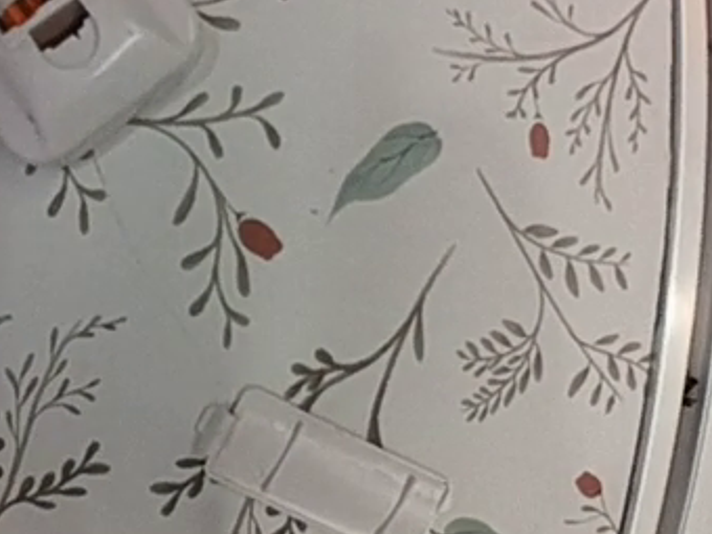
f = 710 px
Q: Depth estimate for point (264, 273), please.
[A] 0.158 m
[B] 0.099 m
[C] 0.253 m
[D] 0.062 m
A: A
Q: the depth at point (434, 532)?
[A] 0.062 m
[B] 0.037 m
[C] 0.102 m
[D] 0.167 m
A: D
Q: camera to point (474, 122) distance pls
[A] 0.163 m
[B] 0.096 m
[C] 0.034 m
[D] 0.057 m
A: A
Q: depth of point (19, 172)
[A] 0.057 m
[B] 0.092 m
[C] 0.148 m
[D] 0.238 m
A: C
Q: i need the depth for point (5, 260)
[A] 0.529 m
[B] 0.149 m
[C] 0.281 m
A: B
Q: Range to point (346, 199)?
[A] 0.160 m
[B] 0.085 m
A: A
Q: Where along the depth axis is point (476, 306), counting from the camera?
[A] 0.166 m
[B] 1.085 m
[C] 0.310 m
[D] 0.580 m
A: A
